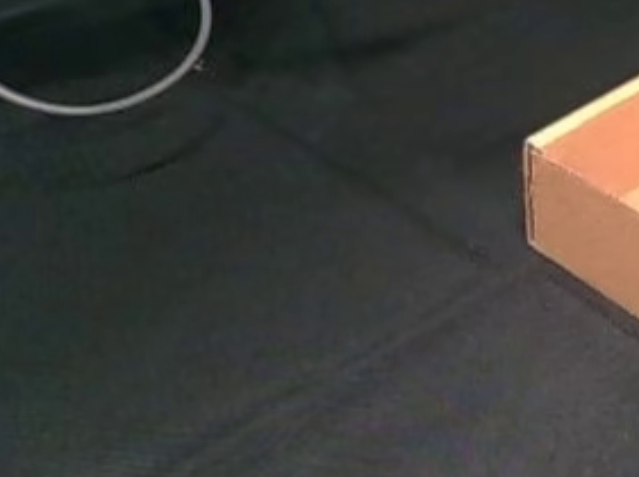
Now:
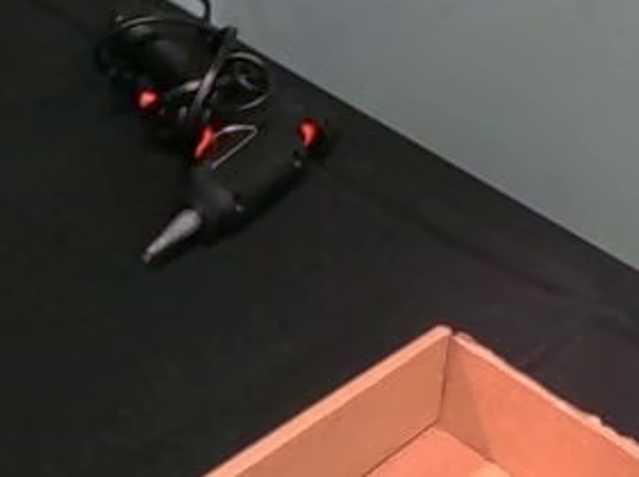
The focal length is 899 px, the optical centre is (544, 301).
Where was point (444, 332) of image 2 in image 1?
out of view
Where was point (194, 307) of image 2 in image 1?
out of view
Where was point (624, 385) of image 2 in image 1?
out of view
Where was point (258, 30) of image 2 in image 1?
out of view
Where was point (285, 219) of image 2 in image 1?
out of view
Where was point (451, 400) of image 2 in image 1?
out of view
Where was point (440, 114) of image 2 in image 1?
out of view
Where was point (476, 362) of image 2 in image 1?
out of view
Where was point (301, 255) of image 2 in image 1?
out of view
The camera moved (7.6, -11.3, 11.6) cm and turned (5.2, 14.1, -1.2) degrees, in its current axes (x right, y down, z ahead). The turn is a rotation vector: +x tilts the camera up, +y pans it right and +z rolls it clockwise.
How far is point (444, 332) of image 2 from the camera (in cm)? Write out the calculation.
Same point in image 1: out of view, so can't triangulate
Depth by eye ≈ 27.8 cm
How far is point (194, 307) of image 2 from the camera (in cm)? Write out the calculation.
Same point in image 1: out of view, so can't triangulate
Depth by eye ≈ 32.4 cm
